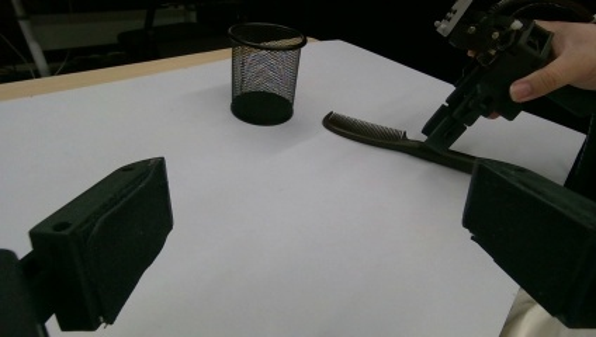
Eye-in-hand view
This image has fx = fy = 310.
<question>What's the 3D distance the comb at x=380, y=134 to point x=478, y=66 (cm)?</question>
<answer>12.8 cm</answer>
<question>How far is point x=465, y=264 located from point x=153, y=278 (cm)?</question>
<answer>24.5 cm</answer>
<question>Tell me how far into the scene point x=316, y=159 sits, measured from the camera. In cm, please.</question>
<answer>34.2 cm</answer>
